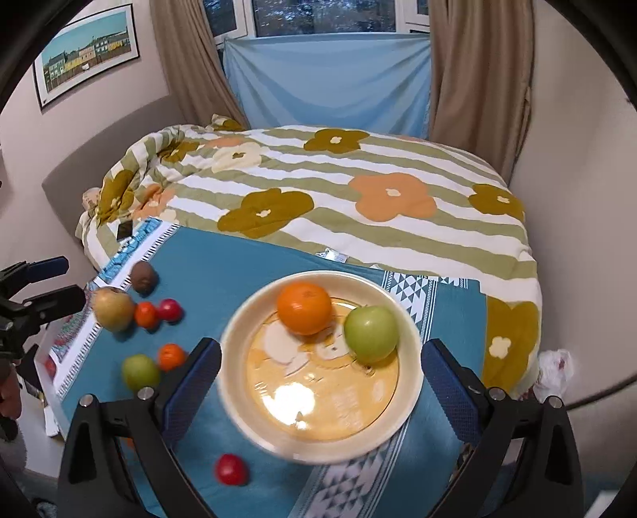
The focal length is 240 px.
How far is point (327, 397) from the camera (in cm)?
20.9
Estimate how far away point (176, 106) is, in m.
1.168
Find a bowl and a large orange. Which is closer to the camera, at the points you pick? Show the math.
Bowl: pixel (348, 286), depth ≈ 26.4 cm
Large orange: pixel (303, 306), depth ≈ 22.9 cm
Compare the depths: 22.9 < 26.4
Closer: large orange
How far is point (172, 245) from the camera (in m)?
0.372
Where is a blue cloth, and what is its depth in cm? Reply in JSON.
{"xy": [370, 81], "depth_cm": 100.1}
